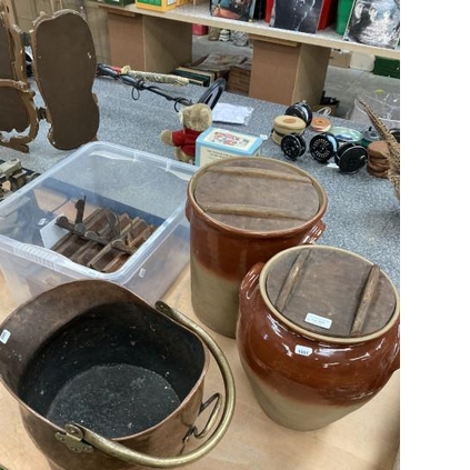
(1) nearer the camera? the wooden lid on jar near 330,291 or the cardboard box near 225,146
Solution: The wooden lid on jar
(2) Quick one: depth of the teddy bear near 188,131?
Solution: 1.99 m
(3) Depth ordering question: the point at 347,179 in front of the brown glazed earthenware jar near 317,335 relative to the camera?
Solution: No
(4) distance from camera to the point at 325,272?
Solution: 1.21 m
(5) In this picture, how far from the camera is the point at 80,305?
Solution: 1.31 m
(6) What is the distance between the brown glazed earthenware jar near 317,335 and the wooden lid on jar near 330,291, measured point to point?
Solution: 0.09 m
